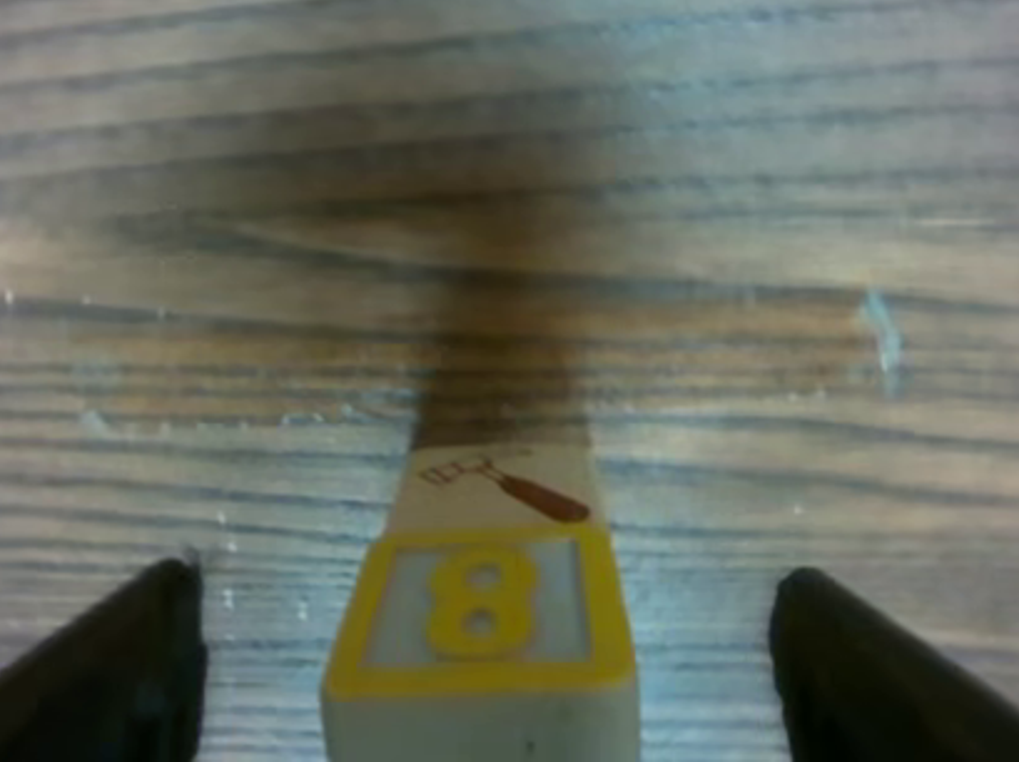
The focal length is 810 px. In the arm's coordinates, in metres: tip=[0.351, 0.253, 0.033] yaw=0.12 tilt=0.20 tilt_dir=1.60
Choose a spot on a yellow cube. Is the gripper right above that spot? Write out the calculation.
Yellow cube: at (484, 666)
Where the gripper would land: (506, 607)
Offset right in the picture ~ -0.002 m
Offset up in the picture ~ 0.006 m (as if seen from straight overhead; perspective puts the point's pixel below the landing spot)
Picture right, in the arm's axes = (cos(yaw), sin(yaw)) = (cos(0.12), sin(0.12)) = (0.993, 0.120)
Picture up, in the arm's axes = (-sin(yaw), cos(yaw)) = (-0.120, 0.993)
Move = offset right * picture right + offset up * picture up = -0.002 * (0.993, 0.120) + 0.006 * (-0.120, 0.993) = (-0.003, 0.006) m
Goal = tip + move = (0.351, 0.253) + (-0.003, 0.006) = (0.348, 0.259) m
Distance to move = sqrt((-0.003)**2 + 0.006**2) = 0.007 m
Lined up (within 0.02 m)? 0.007 < 0.02, so yes
